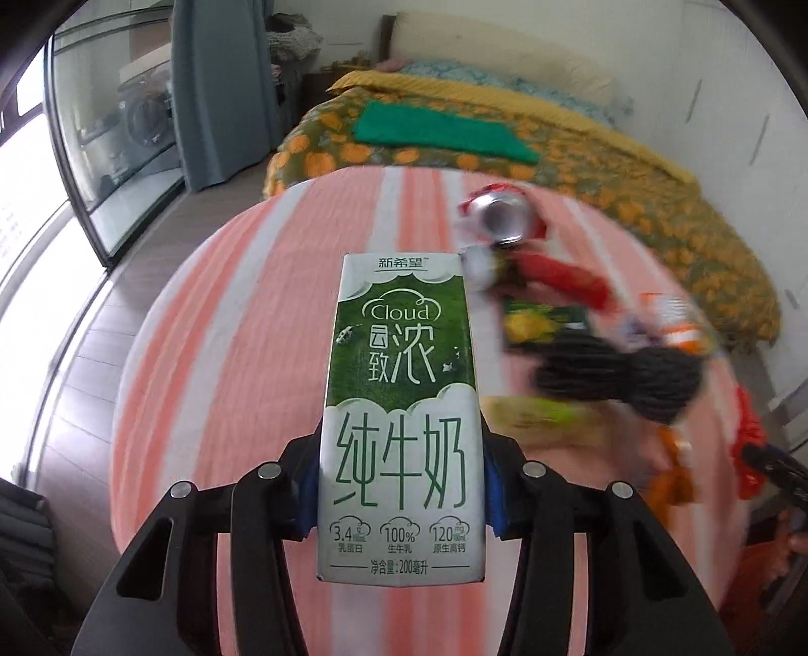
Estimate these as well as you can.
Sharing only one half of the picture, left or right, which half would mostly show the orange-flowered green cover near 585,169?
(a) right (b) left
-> (a) right
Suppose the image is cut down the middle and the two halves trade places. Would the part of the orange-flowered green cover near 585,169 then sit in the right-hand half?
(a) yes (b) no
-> (b) no
